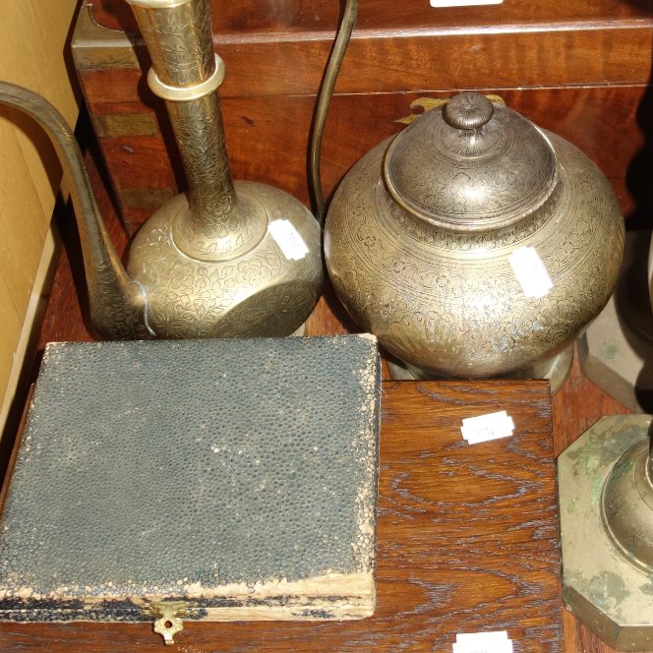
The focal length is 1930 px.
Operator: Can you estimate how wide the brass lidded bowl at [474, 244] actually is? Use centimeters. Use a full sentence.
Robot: Measured across, the brass lidded bowl at [474, 244] comes to 13.0 cm.
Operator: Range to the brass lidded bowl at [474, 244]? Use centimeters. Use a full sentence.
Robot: The brass lidded bowl at [474, 244] appears at a camera distance of 84.7 cm.
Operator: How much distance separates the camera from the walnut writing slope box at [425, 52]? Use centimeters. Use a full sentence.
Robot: The photo places the walnut writing slope box at [425, 52] at a depth of 94.1 cm.
